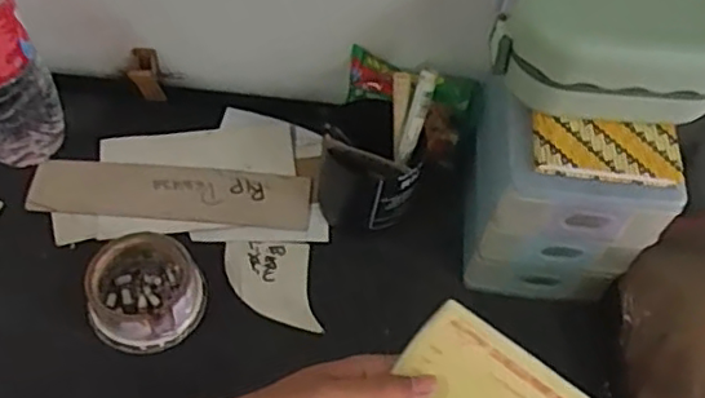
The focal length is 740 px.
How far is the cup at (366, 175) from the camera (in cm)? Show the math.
Edge pixels: (333, 124), (333, 226)
Actual span ≈ 9.7 cm
Span in pixels = 226 - 124 = 102 px
Depth = focal length × actual span / span in pixels = 740 × 9.7 / 102 = 70.4 cm
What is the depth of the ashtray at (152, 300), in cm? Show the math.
Edge pixels: (85, 293), (206, 293)
Actual span ≈ 10.9 cm
Span in pixels = 206 - 85 = 121 px
Depth = focal length × actual span / span in pixels = 740 × 10.9 / 121 = 66.7 cm
